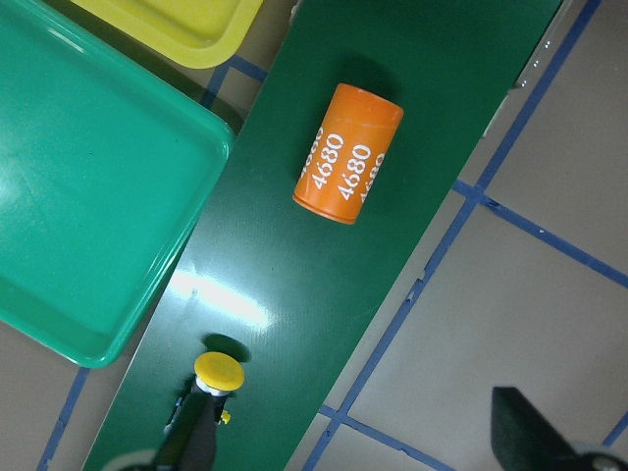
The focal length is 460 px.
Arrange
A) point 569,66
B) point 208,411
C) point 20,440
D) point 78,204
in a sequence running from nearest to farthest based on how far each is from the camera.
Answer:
point 208,411 < point 569,66 < point 78,204 < point 20,440

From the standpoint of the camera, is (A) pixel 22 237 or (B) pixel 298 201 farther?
(A) pixel 22 237

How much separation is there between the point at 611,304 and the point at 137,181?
0.435m

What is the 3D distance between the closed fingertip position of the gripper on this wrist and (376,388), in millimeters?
289

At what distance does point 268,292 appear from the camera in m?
0.341

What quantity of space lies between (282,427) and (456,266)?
0.201 m

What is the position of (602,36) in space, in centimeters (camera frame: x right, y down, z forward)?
(23.0, -15.9, 36.3)

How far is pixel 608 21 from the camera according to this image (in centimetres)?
36.0

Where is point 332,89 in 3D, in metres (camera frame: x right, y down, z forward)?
(0.011, -0.098, 0.308)

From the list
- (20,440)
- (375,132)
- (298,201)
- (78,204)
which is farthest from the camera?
(20,440)

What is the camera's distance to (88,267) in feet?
1.338

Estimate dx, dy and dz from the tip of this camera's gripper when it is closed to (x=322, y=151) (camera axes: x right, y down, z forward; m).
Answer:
(-0.008, -0.111, 0.127)

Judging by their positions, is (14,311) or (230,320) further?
(14,311)

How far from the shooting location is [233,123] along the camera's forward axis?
15.00 inches

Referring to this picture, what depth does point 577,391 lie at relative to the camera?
0.432 m

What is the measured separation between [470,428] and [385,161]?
0.287 metres

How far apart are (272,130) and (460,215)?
0.602ft

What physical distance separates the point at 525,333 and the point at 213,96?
0.347 meters

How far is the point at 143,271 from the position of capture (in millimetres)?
408

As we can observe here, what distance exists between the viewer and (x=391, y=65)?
0.994 ft

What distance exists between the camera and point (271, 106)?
31.1 cm

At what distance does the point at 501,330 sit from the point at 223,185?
282 millimetres

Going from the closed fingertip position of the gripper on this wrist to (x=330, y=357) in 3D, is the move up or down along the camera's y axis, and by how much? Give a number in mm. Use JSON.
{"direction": "down", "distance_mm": 36}

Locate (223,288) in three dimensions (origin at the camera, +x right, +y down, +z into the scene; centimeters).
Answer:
(-6.9, 4.0, 34.1)

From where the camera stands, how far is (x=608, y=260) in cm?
40.4

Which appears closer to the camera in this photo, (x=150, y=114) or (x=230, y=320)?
(x=230, y=320)

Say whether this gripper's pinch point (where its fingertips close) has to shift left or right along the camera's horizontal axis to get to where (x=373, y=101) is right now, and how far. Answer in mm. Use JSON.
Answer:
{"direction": "right", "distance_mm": 22}
